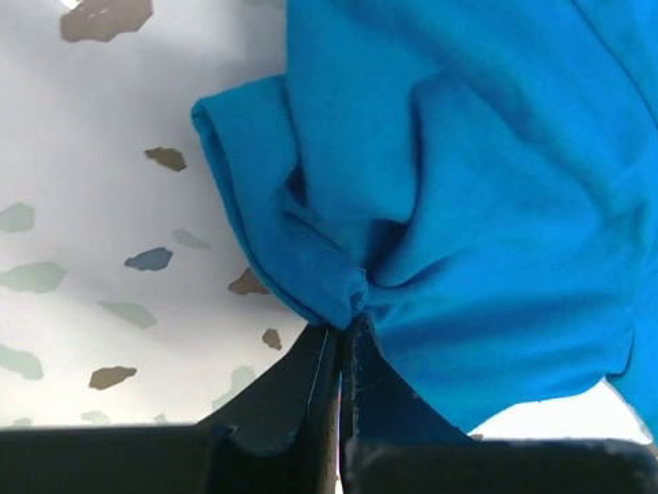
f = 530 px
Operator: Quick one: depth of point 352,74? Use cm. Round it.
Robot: 12 centimeters
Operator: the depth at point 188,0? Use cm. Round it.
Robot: 11 centimeters
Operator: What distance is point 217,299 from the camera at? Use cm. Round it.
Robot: 15 centimeters
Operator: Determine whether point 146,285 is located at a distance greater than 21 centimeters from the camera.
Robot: no
